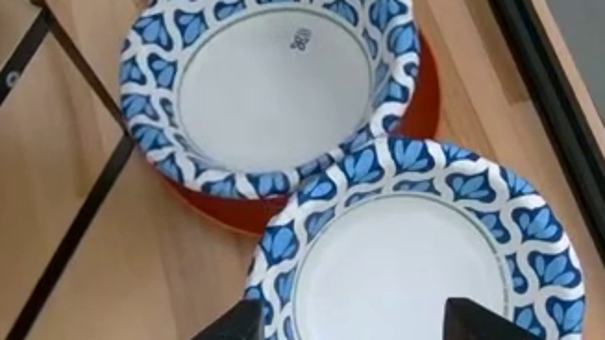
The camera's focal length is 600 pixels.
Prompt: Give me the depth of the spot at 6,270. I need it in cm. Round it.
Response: About 38 cm from the camera.

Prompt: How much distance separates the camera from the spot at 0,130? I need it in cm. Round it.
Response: Estimated at 41 cm.

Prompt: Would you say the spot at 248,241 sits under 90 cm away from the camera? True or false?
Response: true

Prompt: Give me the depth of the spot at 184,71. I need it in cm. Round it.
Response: Estimated at 40 cm.

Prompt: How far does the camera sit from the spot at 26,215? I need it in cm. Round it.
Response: That's 39 cm.

